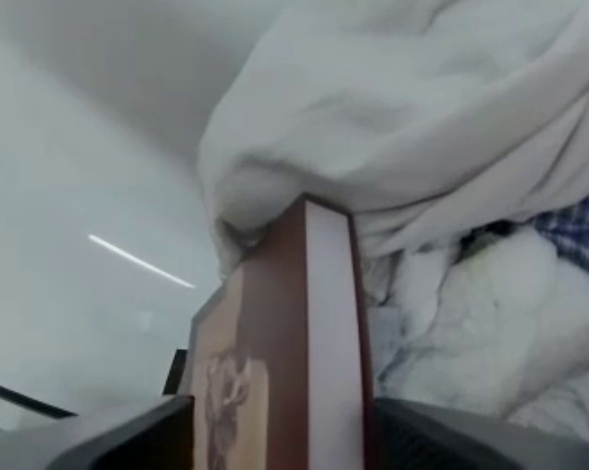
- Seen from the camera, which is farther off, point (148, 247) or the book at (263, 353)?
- Point (148, 247)
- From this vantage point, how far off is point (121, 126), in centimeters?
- 31.7 centimeters
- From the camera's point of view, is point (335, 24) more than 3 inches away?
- Yes
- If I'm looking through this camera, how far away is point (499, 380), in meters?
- 0.081 meters
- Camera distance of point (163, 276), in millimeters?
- 780 millimeters
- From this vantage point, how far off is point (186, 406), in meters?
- 0.073 meters
